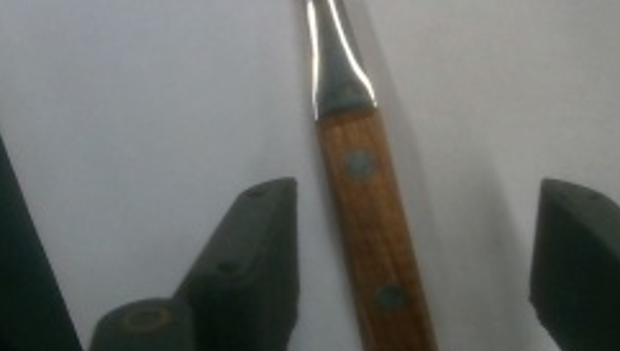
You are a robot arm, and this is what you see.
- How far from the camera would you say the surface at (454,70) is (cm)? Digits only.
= 12.1
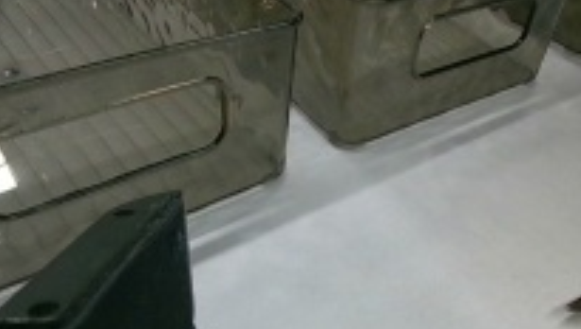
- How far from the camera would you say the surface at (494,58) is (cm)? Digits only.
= 31.4
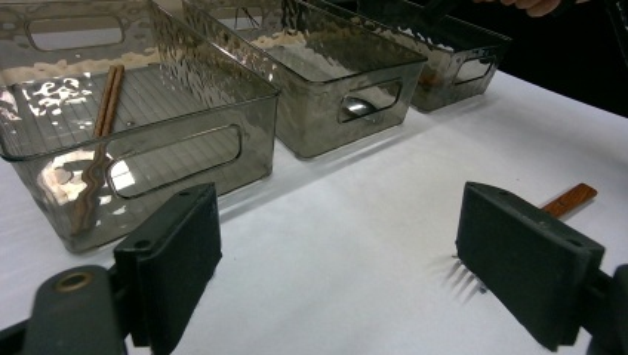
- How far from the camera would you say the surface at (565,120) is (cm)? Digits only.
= 43.7
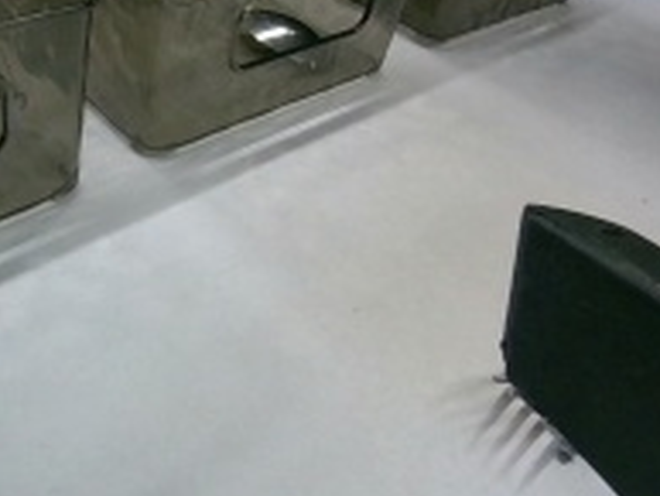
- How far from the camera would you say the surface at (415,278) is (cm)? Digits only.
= 27.6
